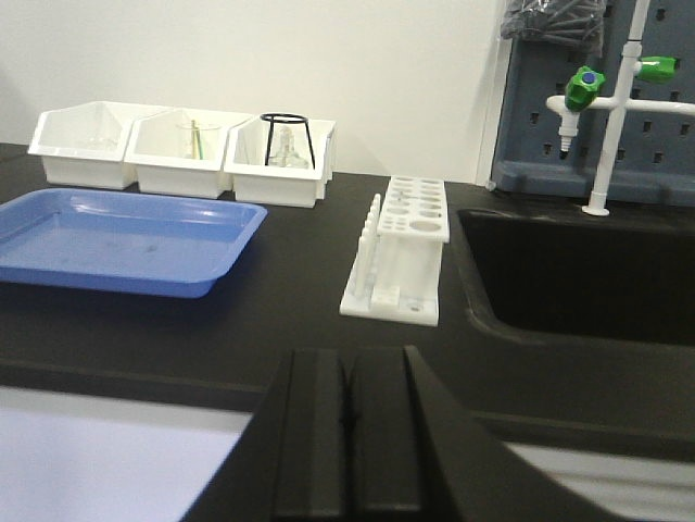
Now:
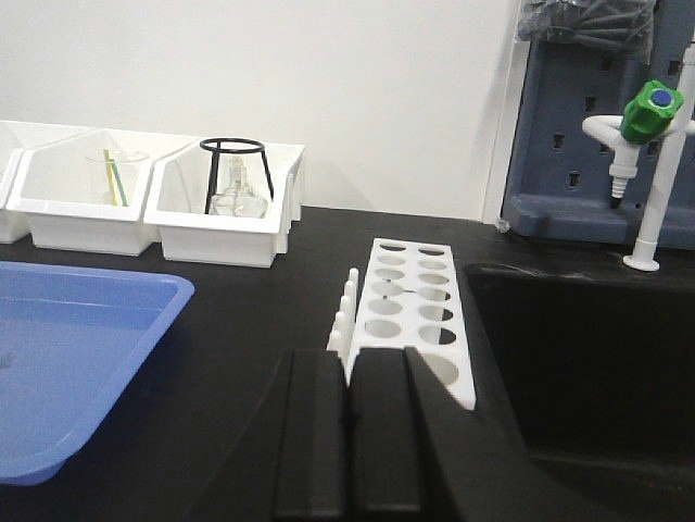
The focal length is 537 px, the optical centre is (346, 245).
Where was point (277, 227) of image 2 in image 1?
[320, 175]
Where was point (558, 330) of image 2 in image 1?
[529, 259]
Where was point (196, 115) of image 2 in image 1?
[249, 99]
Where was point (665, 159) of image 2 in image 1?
[610, 129]
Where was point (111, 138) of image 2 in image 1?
[186, 116]
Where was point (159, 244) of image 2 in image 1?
[230, 191]
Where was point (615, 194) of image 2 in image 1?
[563, 148]
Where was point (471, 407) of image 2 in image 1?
[445, 240]
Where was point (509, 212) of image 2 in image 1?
[496, 174]
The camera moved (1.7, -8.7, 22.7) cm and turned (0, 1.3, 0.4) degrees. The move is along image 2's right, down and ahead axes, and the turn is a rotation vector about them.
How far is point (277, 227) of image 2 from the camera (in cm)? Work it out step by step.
Match in image 1: (320, 175)
Lens distortion: small
With the camera's turn undone = (320, 175) rotated by (0, -1.3, -0.4) degrees = (307, 175)
Shift in y = 175 − 227 = -52 px
Pixels from centre = 175 − 245 = -70 px
Depth = (focal length × move down − pixels from centre × move ahead) / shift = (537 × (-8.7) − (-70) × 22.7) / (-52) = (-4671.9 − (-1589)) / (-52) = -3082.9 / (-52) = 59.3 cm
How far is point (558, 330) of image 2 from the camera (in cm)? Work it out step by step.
Match in image 1: (529, 259)
Lens distortion: small
With the camera's turn undone = (529, 259) rotated by (0, -1.3, -0.4) degrees = (516, 258)
Shift in y = 258 − 330 = -72 px
Pixels from centre = 258 − 245 = 13 px
Depth = (focal length × move down − pixels from centre × move ahead) / shift = (537 × (-8.7) − 13 × 22.7) / (-72) = (-4671.9 − 295.1) / (-72) = -4967 / (-72) = 69.0 cm
